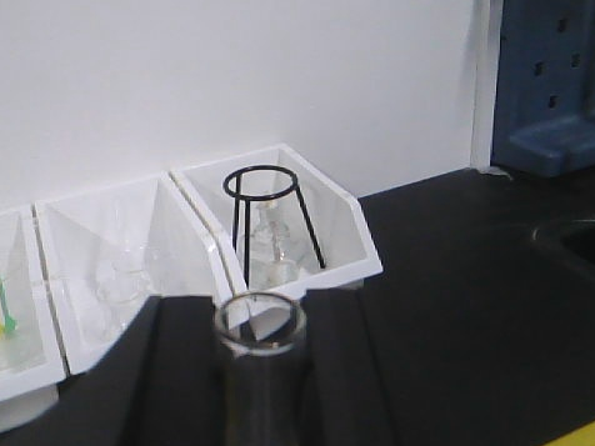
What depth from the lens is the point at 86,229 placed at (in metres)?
0.72

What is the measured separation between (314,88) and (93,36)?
286mm

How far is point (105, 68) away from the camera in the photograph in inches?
26.16

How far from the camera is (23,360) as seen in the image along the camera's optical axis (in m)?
0.61

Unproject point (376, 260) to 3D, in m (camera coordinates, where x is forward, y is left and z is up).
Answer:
(0.644, -0.081, -0.038)

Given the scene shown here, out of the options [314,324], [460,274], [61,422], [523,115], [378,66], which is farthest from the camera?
[523,115]

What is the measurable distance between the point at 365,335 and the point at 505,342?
566mm

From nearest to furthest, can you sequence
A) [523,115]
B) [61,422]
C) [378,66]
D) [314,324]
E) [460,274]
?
[61,422] → [314,324] → [460,274] → [378,66] → [523,115]

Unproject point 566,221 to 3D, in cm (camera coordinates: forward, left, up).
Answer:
(81.8, -34.2, 0.3)

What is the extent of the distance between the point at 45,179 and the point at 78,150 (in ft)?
0.16

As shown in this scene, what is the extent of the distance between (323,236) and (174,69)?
0.26 meters

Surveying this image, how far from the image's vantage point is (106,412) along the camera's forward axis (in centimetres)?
7.9

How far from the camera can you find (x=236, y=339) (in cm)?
10.1

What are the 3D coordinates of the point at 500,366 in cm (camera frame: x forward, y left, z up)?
(59.7, -18.7, -13.2)

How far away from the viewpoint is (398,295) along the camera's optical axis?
699mm

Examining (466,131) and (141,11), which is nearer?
(141,11)

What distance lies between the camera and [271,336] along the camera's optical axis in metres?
0.11

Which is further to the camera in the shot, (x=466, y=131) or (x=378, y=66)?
(x=466, y=131)

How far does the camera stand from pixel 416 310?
2.216ft

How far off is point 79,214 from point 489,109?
599mm

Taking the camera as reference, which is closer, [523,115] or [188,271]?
[188,271]

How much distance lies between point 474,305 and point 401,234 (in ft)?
0.53

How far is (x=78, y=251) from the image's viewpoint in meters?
0.71
